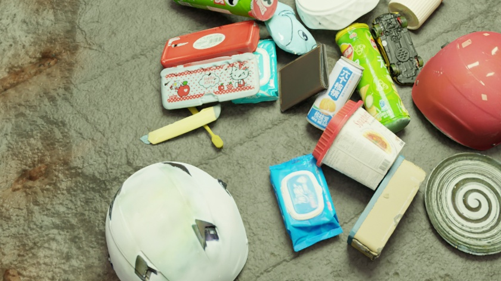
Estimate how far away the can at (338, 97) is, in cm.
100.7
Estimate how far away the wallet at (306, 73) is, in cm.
103.2
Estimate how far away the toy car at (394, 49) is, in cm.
108.2
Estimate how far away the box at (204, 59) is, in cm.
103.3
